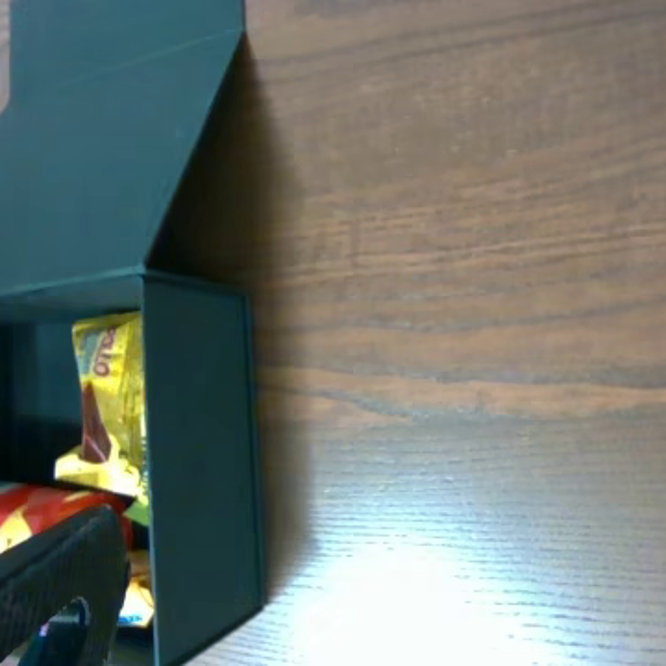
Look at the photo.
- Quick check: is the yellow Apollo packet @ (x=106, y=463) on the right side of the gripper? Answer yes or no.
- no
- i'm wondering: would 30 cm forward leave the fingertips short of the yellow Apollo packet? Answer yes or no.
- no
